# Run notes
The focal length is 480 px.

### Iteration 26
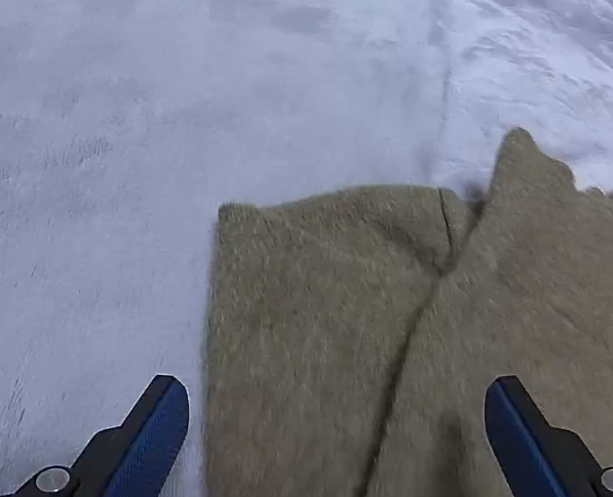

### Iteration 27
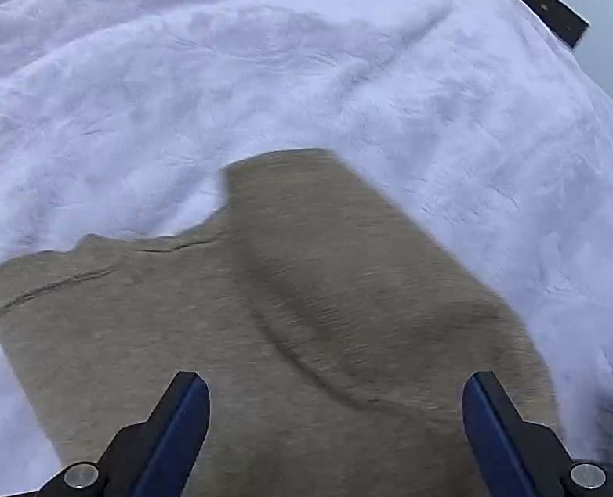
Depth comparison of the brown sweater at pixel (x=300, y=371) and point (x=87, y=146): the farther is point (x=87, y=146).
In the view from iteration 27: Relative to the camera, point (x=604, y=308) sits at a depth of 0.30 meters.
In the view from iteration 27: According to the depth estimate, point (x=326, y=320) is 0.24 meters from the camera.
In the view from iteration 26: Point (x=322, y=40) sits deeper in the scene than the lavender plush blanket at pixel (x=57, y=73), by 0.06 meters.
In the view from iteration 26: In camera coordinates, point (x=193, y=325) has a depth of 0.15 meters.
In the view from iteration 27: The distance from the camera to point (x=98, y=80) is 0.30 meters.
